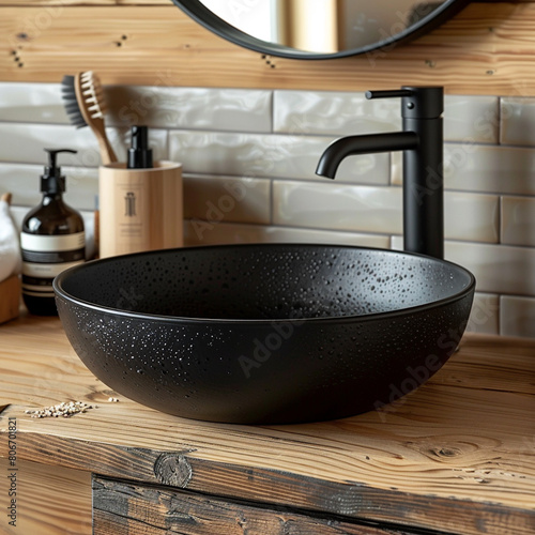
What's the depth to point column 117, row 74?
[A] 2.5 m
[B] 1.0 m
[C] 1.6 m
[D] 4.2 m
[C]
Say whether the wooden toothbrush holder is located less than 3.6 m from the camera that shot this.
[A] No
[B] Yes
[B]
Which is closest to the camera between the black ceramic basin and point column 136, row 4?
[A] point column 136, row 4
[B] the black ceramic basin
[B]
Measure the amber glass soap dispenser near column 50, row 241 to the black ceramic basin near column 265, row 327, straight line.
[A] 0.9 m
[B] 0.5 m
[B]
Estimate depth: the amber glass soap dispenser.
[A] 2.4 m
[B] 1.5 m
[B]
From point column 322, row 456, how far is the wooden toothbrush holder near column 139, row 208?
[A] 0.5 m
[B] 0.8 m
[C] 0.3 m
[A]
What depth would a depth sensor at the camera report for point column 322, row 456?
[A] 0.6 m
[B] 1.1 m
[B]
